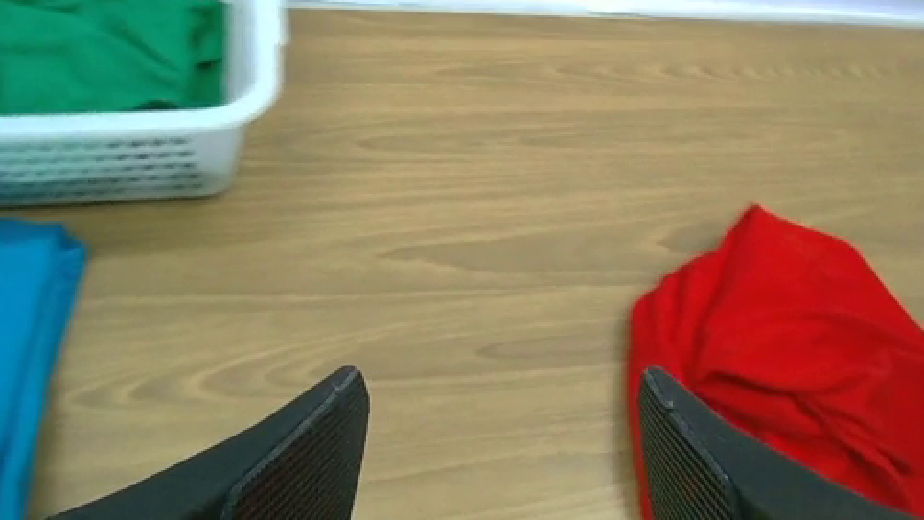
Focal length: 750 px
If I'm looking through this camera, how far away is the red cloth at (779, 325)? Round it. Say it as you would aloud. Forty-five centimetres.
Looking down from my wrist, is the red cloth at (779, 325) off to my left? No.
